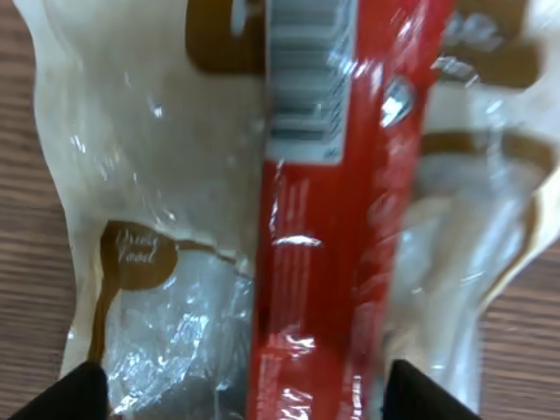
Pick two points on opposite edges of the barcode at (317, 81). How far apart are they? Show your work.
Real span ≈ 1.4 cm
Opposite edges: (268, 81), (350, 81)
Span in pixels = 350 - 268 = 82 px
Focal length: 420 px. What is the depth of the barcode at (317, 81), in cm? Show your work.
Depth = focal length · real span / span in pixels = 420 · 1.4 / 82 = 7.2 cm
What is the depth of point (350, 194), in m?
0.081
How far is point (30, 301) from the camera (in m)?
0.136
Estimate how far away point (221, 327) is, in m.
0.119
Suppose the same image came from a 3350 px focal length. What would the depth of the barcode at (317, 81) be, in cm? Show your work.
Depth = focal length · real span / span in pixels = 3350 · 1.4 / 82 = 57.2 cm
